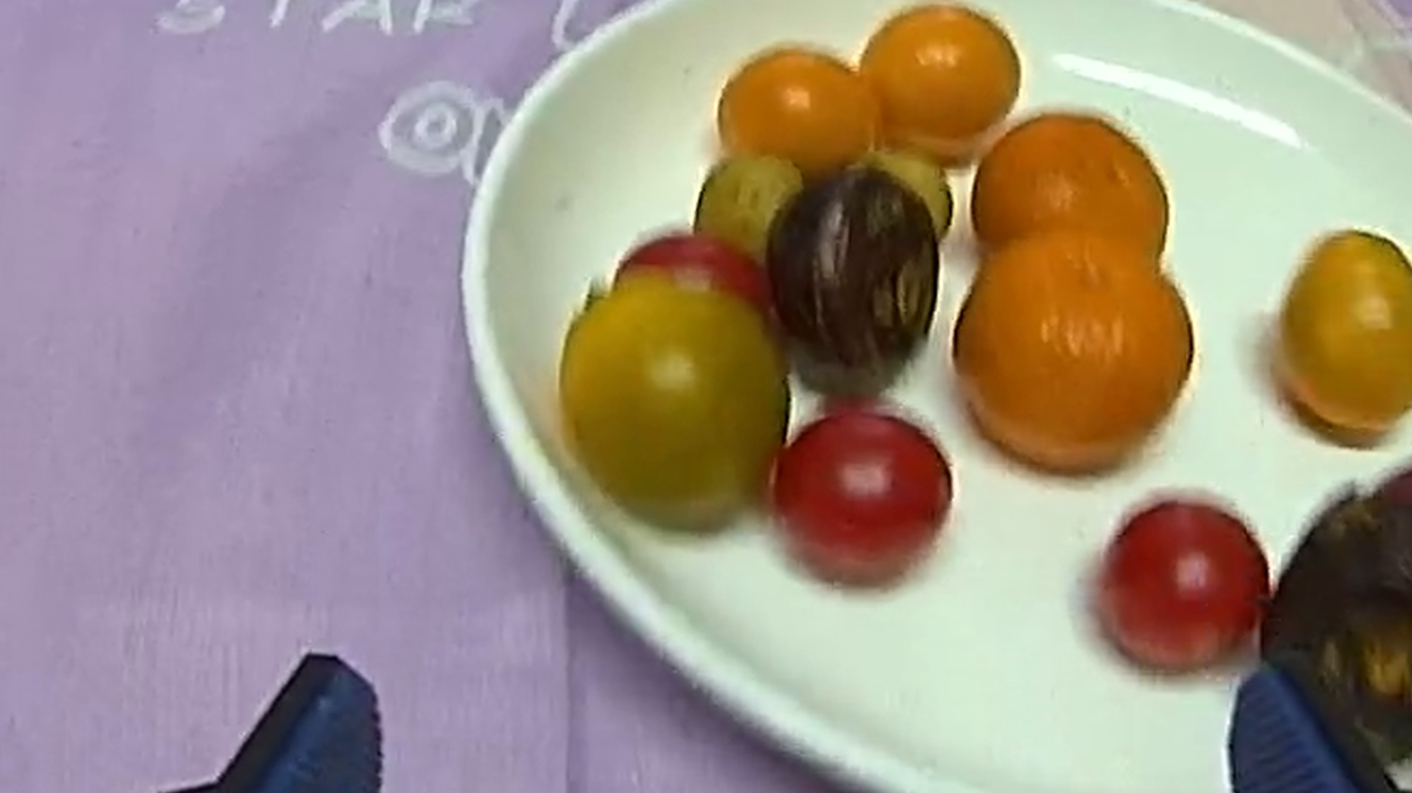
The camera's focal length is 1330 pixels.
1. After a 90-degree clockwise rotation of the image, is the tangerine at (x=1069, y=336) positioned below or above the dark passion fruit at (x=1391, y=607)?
Above.
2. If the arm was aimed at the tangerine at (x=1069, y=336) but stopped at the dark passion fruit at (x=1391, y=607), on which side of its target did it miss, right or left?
Right.
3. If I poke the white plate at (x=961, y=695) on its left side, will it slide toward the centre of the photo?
No.
